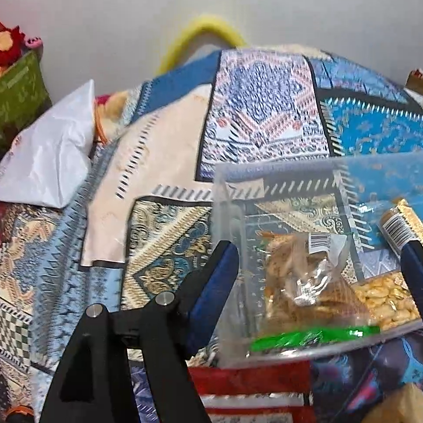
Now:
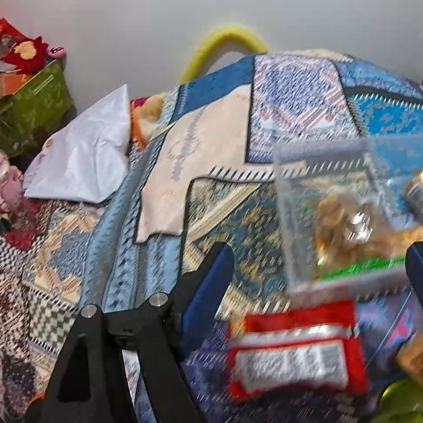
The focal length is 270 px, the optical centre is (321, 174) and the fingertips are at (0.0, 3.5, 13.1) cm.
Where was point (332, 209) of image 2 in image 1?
[282, 253]
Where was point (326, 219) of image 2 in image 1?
[272, 266]
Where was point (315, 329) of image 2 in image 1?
[261, 396]
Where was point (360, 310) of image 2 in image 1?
[318, 369]
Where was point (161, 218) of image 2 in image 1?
[103, 243]
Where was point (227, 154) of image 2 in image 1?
[175, 169]
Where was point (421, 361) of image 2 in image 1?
out of view
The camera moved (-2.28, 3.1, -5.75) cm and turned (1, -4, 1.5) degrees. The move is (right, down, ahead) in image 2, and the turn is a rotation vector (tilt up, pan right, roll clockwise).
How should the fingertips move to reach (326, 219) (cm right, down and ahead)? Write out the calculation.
In image 1: (272, 266)
Lens distortion: too large to triangulate
Depth ≈ 24.1 cm
Right of the camera = (x − centre x) × depth / focal length = (326 − 321) × 24.1 / 270 = 0.4 cm
Down from the camera = (y − centre y) × depth / focal length = (219 − 174) × 24.1 / 270 = 4.0 cm
Offset = (right, down, depth) − fingertips = (0.4, 4.0, 24.1) − (0.0, 3.5, 13.1) = (0.4, 0.5, 11.0) cm
Would closing now pinch that exact spot? no
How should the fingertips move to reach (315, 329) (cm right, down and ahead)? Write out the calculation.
In image 1: (261, 396)
Lens distortion: too large to triangulate
Depth ≈ 19.1 cm
Right of the camera ≈ -0.5 cm
Down from the camera ≈ 12.5 cm
Offset = (right, down, depth) − fingertips = (-0.5, 12.5, 19.1) − (0.0, 3.5, 13.1) = (-0.5, 9.0, 6.0) cm
Would closing now pinch that exact spot? no
